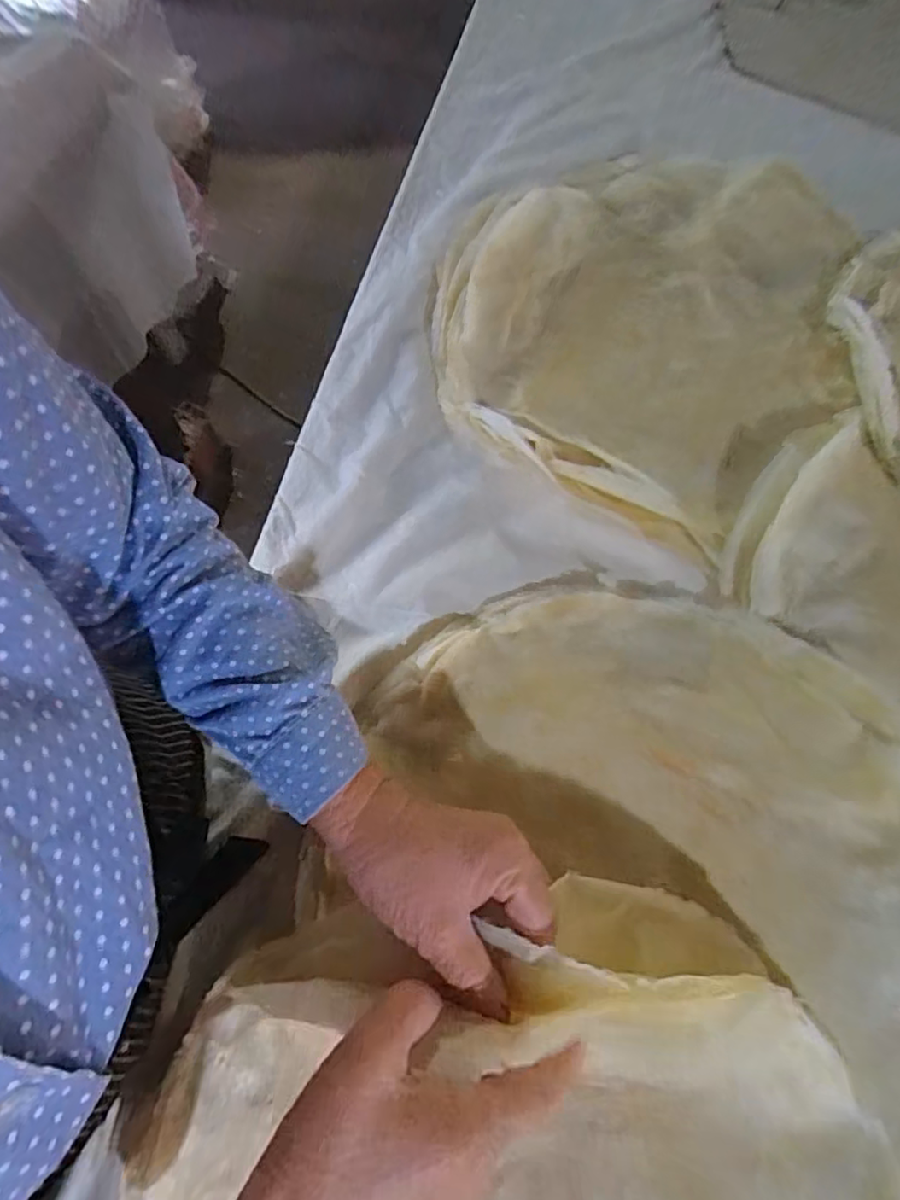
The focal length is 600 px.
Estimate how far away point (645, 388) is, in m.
0.492
